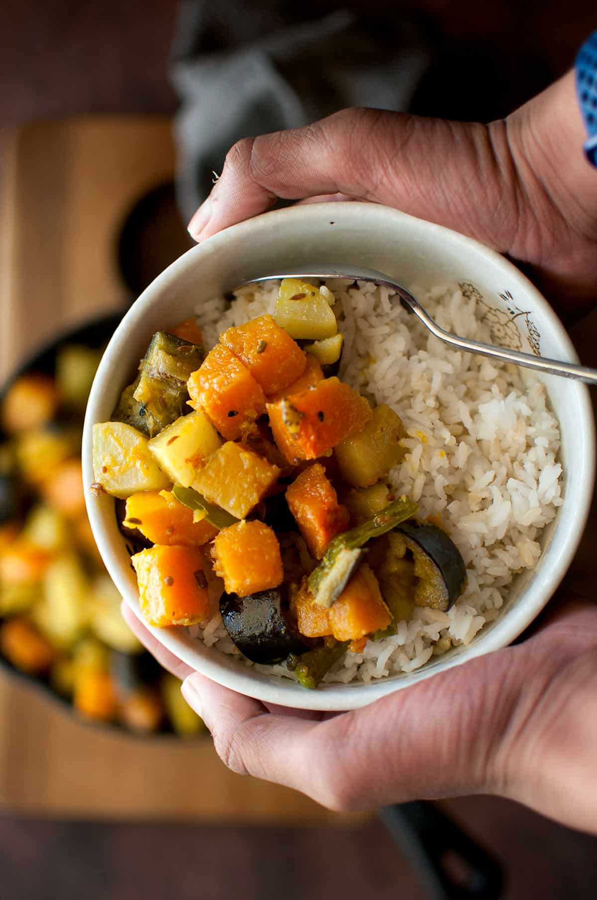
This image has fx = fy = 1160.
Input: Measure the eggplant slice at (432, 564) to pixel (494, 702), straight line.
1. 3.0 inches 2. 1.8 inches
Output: 2
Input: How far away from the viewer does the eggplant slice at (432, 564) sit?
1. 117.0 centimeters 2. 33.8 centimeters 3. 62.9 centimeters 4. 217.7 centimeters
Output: 2
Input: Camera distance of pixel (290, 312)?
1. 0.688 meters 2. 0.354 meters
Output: 2
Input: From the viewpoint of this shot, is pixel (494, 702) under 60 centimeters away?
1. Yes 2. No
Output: 1
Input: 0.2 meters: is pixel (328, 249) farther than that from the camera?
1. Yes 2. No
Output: 1
